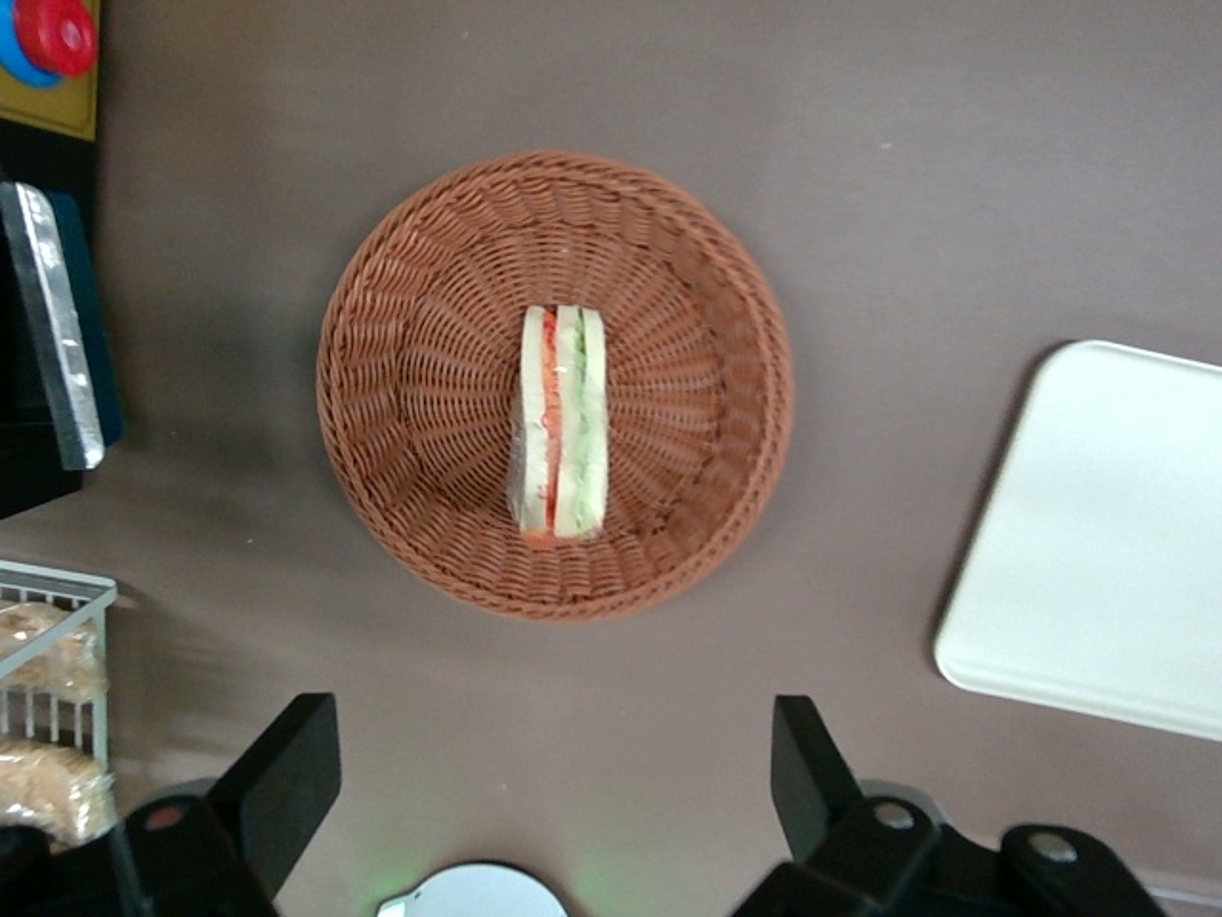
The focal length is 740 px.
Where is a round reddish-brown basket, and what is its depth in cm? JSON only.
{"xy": [382, 344], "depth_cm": 48.3}
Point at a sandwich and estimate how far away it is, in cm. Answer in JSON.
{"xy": [558, 426], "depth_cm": 42.9}
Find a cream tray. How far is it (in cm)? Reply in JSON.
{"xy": [1117, 535], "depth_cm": 52.2}
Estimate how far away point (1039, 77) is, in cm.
44.6
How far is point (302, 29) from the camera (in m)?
0.453
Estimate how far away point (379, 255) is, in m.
0.442
